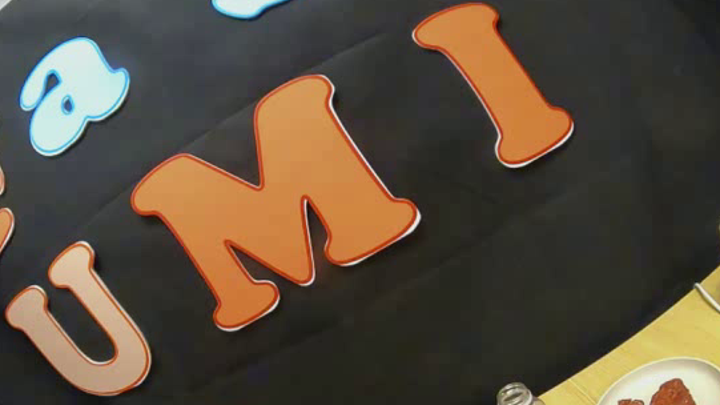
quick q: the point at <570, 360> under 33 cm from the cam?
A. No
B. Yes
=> A.
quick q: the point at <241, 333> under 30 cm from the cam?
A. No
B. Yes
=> A.
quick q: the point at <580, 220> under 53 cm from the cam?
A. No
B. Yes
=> A.
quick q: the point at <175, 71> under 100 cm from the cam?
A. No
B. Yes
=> B.
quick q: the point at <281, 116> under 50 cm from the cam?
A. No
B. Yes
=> A.
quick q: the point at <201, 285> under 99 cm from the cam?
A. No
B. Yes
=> B.
